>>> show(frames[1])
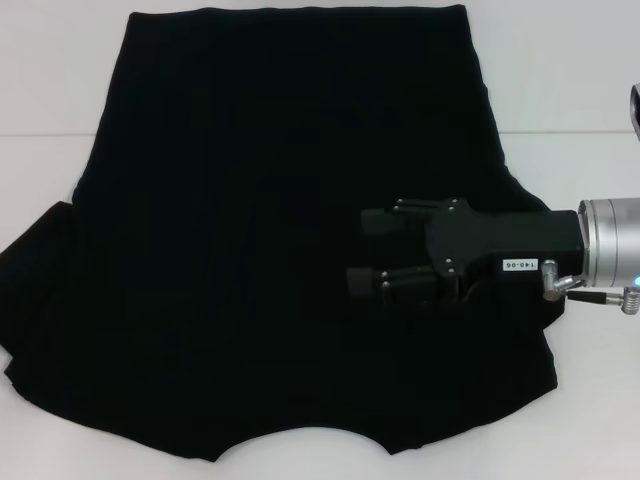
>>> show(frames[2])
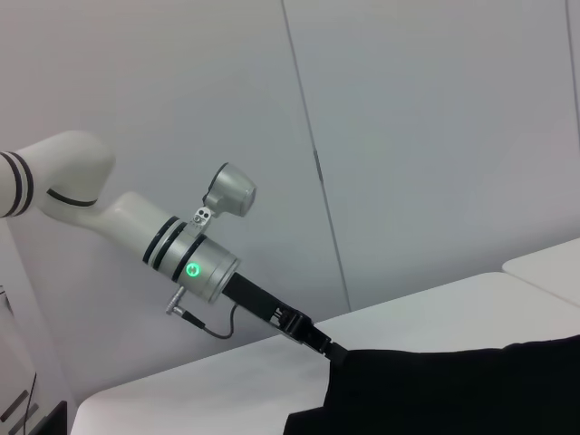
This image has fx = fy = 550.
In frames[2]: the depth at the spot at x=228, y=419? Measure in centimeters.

It's 57.9 cm away.

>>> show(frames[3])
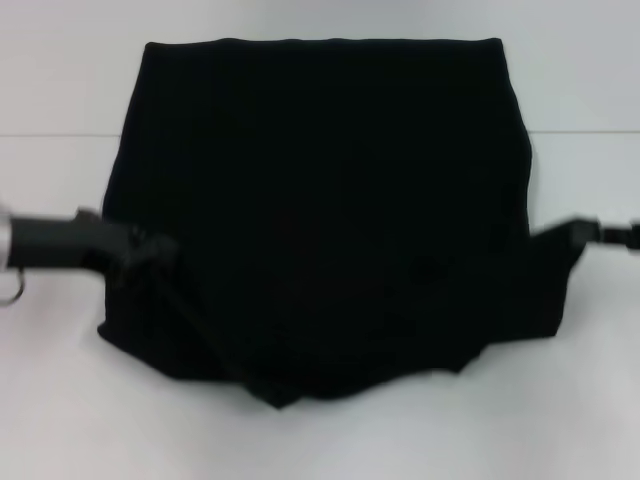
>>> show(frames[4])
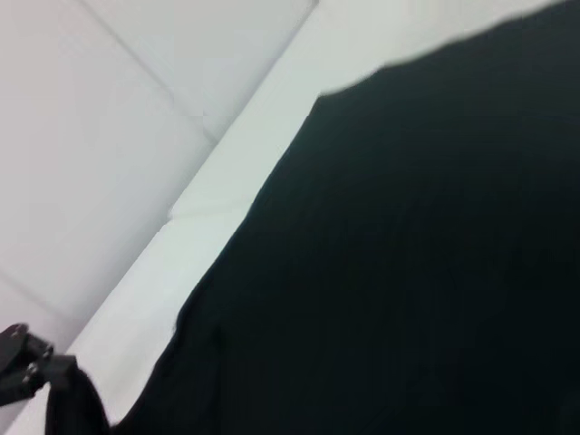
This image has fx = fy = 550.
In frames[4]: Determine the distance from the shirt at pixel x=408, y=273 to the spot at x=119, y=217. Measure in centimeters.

Straight line: 63.4 cm.

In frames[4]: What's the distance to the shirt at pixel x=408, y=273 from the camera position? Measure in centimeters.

It's about 43.0 cm away.

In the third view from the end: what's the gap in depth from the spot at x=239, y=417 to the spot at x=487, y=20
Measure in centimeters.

About 18.5 cm.

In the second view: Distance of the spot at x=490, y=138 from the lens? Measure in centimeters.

The depth is 80.7 cm.

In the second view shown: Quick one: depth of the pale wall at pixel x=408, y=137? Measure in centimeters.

It's about 78.6 cm away.

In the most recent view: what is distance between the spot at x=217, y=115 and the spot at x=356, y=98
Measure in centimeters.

Looks like 40.1 cm.

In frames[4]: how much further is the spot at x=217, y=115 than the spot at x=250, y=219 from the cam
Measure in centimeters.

Roughly 36.4 cm.

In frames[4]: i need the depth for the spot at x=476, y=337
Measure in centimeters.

About 34.8 cm.

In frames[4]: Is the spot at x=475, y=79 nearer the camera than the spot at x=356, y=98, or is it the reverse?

It's the spot at x=475, y=79.

